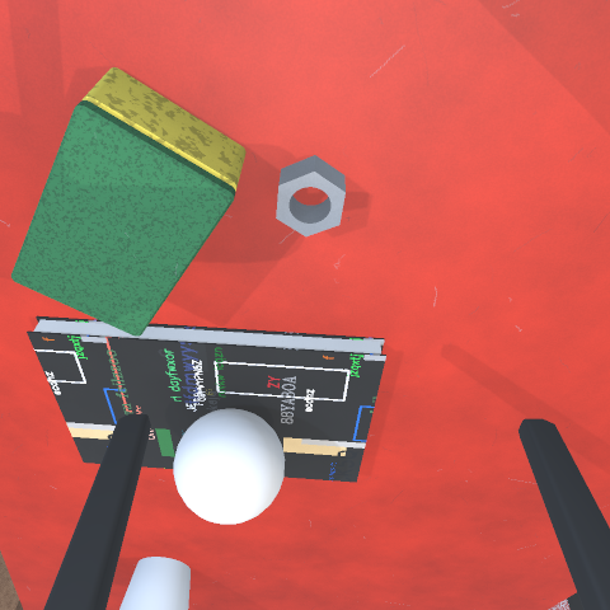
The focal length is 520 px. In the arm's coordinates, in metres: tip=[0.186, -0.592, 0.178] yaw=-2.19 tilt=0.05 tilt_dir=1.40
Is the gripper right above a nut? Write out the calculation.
Nut: pixel (314, 214)
Where the gripper would land: (332, 203)
Gap right in the image ≈ -0.007 m
Gap up in the image ≈ -0.009 m
Image right, in the arm's axes = (cos(yaw), sin(yaw)) = (cos(-2.19), sin(-2.19)) = (-0.580, -0.814)
Image up, in the arm's axes = (-sin(yaw), cos(yaw)) = (0.814, -0.580)
Move = gap right × image right + gap up × image up = -0.007 × (-0.580, -0.814) + (-0.009) × (0.814, -0.580) = (-0.003, 0.011) m
New position = tip + move = (0.186, -0.592) + (-0.003, 0.011) = (0.183, -0.581) m
Distance to move = √((-0.003)² + 0.011²) = 0.011 m
Lined up (within 0.02 m)? 0.011 < 0.02, so yes
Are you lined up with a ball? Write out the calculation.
Ball: pixel (229, 467)
Where the gripper would land: (332, 203)
Gap right in the image ≈ -0.043 m
Gap up in the image ≈ -0.120 m
Image right, in the arm's axes = (cos(yaw), sin(yaw)) = (cos(-2.19), sin(-2.19)) = (-0.580, -0.814)
Image up, in the arm's axes = (-sin(yaw), cos(yaw)) = (0.814, -0.580)
Move = gap right × image right + gap up × image up = -0.043 × (-0.580, -0.814) + (-0.120) × (0.814, -0.580) = (-0.073, 0.105) m
New position = tip + move = (0.186, -0.592) + (-0.073, 0.105) = (0.113, -0.487) m
Distance to move = √((-0.073)² + 0.105²) = 0.128 m
Lined up (within 0.02 m)? 0.128 ≥ 0.02, so no
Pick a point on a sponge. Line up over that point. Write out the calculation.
Sponge: pixel (127, 203)
Where the gripper would land: (332, 203)
Gap right in the image ≈ -0.071 m
Gap up in the image ≈ 0.012 m
Image right, in the arm's axes = (cos(yaw), sin(yaw)) = (cos(-2.19), sin(-2.19)) = (-0.580, -0.814)
Image up, in the arm's axes = (-sin(yaw), cos(yaw)) = (0.814, -0.580)
Move = gap right × image right + gap up × image up = -0.071 × (-0.580, -0.814) + 0.012 × (0.814, -0.580) = (0.051, 0.051) m
New position = tip + move = (0.186, -0.592) + (0.051, 0.051) = (0.237, -0.541) m
Distance to move = √(0.051² + 0.051²) = 0.072 m
Lined up already (within 0.02 m)? 0.072 ≥ 0.02, so no
